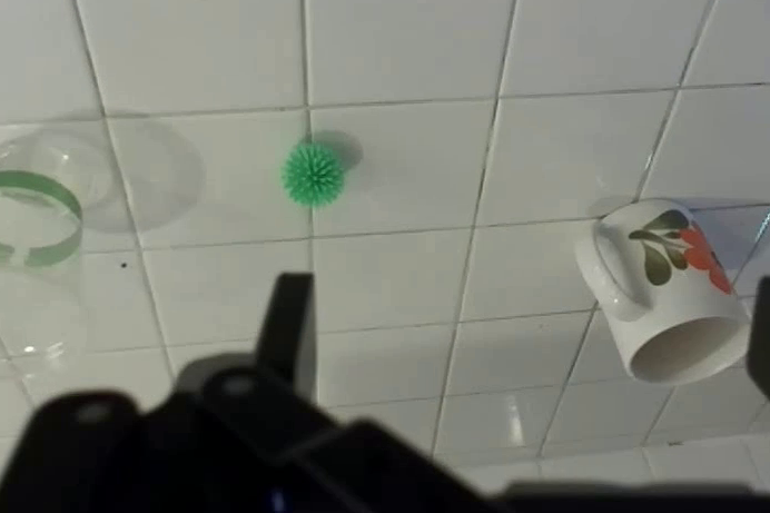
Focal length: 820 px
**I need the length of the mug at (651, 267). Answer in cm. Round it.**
About 13 cm

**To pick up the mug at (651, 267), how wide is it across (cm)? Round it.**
About 8 cm

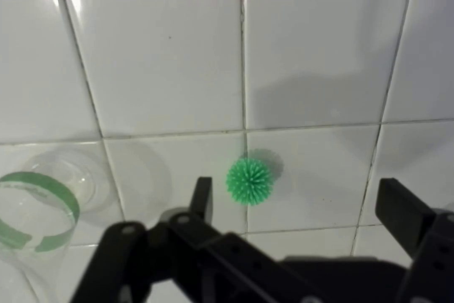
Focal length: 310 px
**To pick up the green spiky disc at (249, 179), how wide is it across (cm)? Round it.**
About 4 cm

